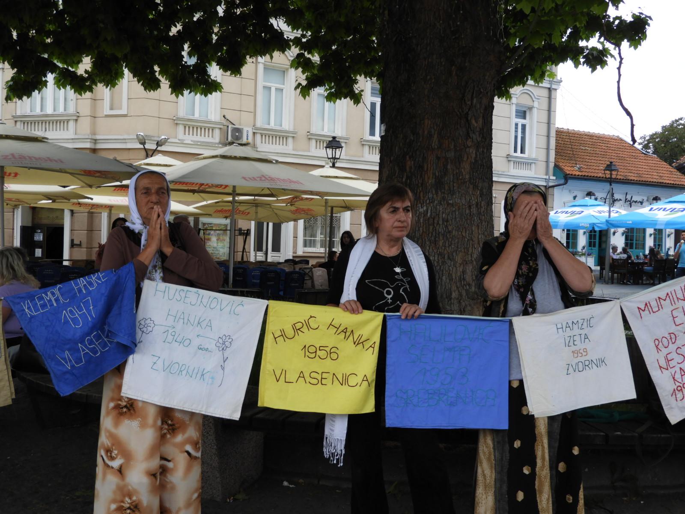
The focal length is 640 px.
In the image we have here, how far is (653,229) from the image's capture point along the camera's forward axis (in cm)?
3241

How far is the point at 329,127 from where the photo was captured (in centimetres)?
2181

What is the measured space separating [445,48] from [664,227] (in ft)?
51.9

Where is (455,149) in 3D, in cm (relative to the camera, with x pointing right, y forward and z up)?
(81, 459, 77)

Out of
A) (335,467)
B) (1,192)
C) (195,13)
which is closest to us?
(335,467)

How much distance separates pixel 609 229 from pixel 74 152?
1800cm

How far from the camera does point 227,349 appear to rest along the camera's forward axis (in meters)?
3.51

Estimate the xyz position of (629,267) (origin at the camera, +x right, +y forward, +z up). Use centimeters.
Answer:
(1054, 2352, -38)

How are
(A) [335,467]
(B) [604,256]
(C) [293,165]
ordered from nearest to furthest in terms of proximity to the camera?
1. (A) [335,467]
2. (C) [293,165]
3. (B) [604,256]

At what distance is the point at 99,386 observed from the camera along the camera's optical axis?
16.5 feet

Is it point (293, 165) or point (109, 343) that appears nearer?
point (109, 343)

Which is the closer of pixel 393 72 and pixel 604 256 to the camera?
pixel 393 72

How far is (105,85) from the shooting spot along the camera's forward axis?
897cm

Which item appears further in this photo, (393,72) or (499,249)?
(393,72)

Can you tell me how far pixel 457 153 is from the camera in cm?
460

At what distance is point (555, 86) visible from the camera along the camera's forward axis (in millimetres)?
26234

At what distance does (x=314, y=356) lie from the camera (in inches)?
136

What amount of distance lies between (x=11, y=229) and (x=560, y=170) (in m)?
21.7

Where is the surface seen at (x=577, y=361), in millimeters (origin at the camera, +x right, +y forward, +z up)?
(1225, 3340, -543)

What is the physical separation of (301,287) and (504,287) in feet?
30.4

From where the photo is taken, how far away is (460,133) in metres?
4.59

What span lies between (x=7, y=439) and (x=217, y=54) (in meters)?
5.39

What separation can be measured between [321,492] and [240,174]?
629 cm
